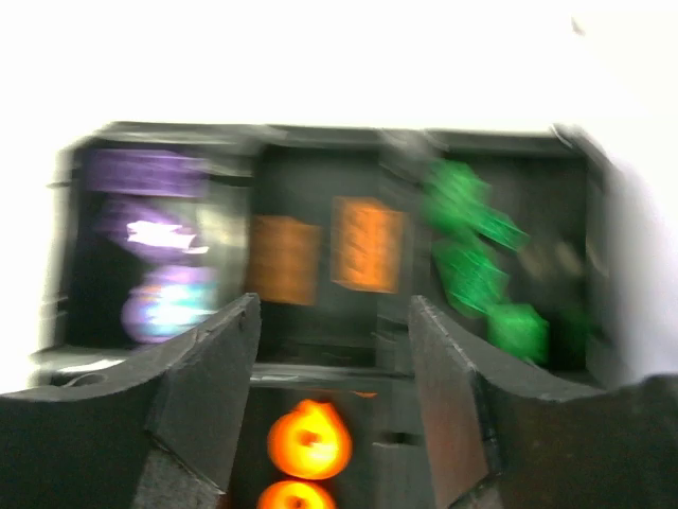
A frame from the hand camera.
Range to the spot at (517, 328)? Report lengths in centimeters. 29.6 cm
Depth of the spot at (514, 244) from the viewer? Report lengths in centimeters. 31.4 cm
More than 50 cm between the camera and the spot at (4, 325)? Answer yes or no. no
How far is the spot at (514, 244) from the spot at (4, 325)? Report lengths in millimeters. 417 mm
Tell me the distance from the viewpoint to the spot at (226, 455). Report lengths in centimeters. 11.0 cm
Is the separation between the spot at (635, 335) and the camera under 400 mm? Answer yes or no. yes
